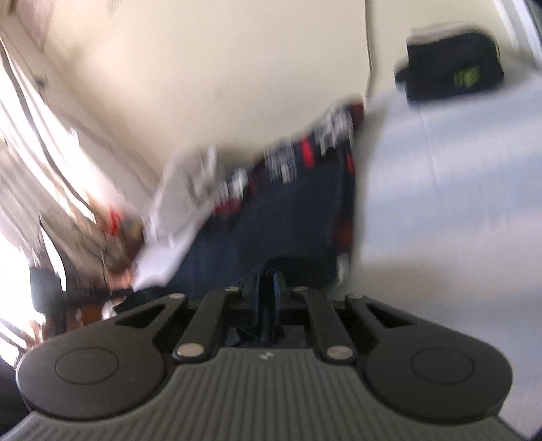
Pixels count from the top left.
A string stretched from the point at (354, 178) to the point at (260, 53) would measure 38 cm.
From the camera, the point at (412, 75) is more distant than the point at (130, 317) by 22 cm.
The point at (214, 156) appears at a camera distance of 72 cm.
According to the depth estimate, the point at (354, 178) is 29 cm from the camera.
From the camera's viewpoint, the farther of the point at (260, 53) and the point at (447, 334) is the point at (260, 53).
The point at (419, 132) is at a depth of 26 cm.
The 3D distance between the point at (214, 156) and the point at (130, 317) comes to 70 cm.
